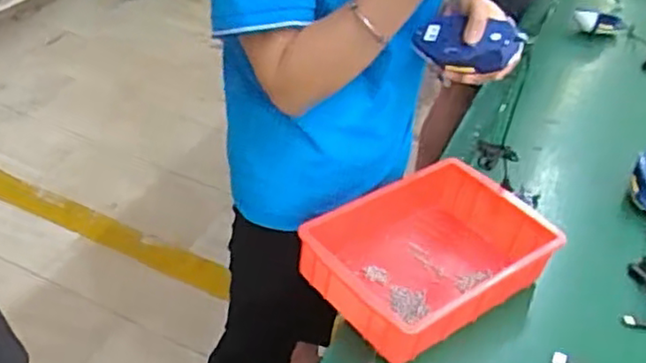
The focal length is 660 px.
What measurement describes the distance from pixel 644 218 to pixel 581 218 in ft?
0.286

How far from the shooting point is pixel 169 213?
6.623ft

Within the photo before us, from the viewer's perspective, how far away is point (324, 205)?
0.939m

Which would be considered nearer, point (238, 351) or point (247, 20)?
point (247, 20)

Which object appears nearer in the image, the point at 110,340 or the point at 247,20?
the point at 247,20

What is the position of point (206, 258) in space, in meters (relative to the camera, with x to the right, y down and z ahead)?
(-0.343, 0.225, 1.896)

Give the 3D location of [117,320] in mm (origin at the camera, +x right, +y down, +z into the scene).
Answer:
(-526, 354, 1630)

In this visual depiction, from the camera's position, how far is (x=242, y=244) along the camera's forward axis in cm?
96.8

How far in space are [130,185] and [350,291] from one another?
1.495m

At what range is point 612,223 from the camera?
3.392 feet

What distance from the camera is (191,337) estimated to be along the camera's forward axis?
5.471ft

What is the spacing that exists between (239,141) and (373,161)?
0.649ft

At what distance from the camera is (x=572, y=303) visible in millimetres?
893

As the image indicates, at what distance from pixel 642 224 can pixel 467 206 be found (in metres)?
0.283

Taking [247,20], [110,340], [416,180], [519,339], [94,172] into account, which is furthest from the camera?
[94,172]

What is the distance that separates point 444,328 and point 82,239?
138.4cm

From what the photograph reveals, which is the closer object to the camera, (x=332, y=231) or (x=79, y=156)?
(x=332, y=231)

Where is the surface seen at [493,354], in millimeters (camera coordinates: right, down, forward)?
(205, 211, 809)

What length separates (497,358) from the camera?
0.807 m

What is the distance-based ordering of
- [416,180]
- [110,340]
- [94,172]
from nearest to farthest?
[416,180], [110,340], [94,172]

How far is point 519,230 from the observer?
92.3cm

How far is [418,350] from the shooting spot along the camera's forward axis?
766mm

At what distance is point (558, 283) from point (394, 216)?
0.240 metres
